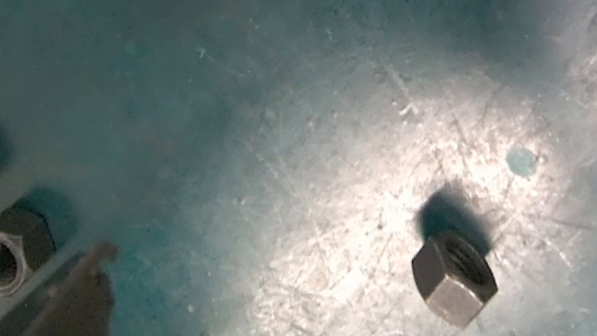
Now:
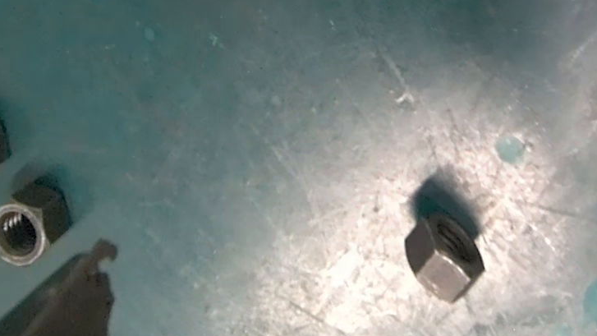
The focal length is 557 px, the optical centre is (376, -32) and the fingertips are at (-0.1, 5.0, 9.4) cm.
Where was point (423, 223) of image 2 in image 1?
[431, 242]
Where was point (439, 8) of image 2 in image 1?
[444, 13]
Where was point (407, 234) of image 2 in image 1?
[413, 252]
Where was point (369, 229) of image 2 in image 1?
[373, 247]
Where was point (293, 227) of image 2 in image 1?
[292, 246]
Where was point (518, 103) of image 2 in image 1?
[530, 112]
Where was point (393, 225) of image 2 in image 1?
[399, 242]
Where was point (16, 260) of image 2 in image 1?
out of view
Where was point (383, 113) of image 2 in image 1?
[386, 126]
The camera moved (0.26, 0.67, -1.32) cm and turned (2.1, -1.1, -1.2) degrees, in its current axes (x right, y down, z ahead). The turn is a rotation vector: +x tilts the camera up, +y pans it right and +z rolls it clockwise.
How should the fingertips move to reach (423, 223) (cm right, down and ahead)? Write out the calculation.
Same point in image 1: (431, 242)
Lens distortion: small
With the camera's turn undone = (431, 242) rotated by (-2.1, 1.1, 1.2) degrees = (437, 270)
Parallax in y = 270 - 223 = 47 px
Pixels from centre = 270 - (-32) = 302 px
Depth = (focal length * move down - pixels from centre * move ahead) / parallax = (557 * 0.67 - 302 * (-1.32)) / 47 = (373.19 - (-398.64)) / 47 = 771.83 / 47 = 16.4 cm
Right of the camera ~ 1.4 cm
Down from the camera ~ 7.1 cm
From the fingertips = (right, down, depth) - fingertips = (1.4, 7.1, 16.4) - (-0.1, 5.0, 9.4) = (1.5, 2.1, 7.0) cm
Between the fingers? no
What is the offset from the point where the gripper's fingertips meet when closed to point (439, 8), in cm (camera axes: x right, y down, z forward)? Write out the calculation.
Same point in image 1: (444, 13)
Lens distortion: small
With the camera's turn undone = (444, 13) rotated by (-2.1, 1.1, 1.2) degrees = (454, 35)
Parallax in y = 35 - 8 = 27 px
Pixels from centre = 35 - (-32) = 67 px
Depth = (focal length * move down - pixels from centre * move ahead) / parallax = (557 * 0.67 - 67 * (-1.32)) / 27 = (373.19 - (-88.44)) / 27 = 461.63 / 27 = 17.1 cm
Right of the camera = (x - centre x) * depth / focal length = (439 - 376) * 17.1 / 557 = 1.9 cm
Down from the camera = (y - centre y) * depth / focal length = (8 - (-32)) * 17.1 / 557 = 1.2 cm
From the fingertips = (right, down, depth) - fingertips = (1.9, 1.2, 17.1) - (-0.1, 5.0, 9.4) = (2.0, -3.8, 7.7) cm
Between the fingers? no
